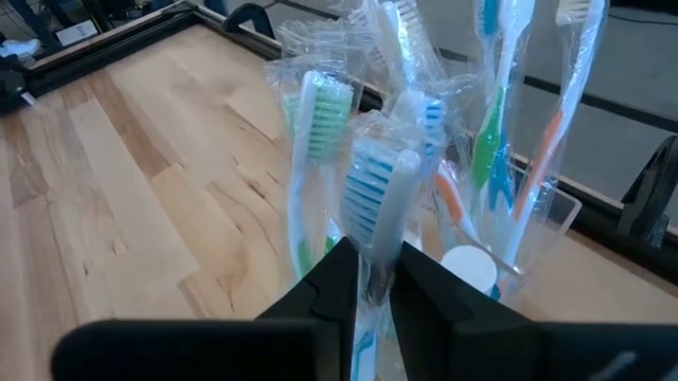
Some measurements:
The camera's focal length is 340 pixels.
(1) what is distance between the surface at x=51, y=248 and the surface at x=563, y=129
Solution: 42.9 cm
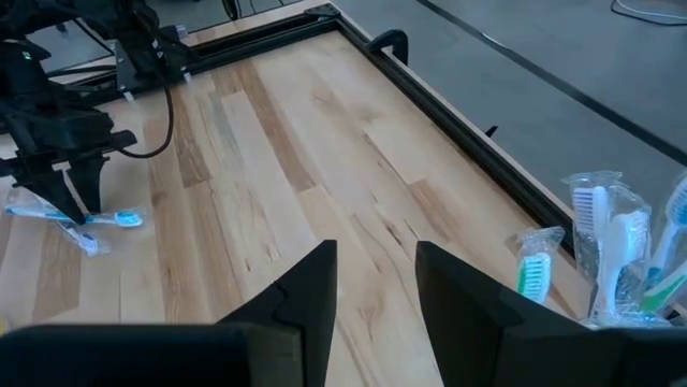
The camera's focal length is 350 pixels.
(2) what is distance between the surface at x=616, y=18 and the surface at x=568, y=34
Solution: 38.2 cm
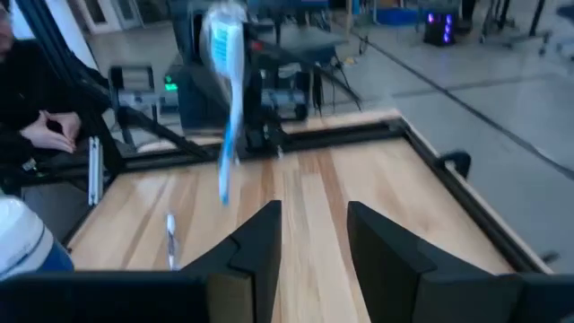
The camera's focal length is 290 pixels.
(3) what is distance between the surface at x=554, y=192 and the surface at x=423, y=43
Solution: 351.9 cm
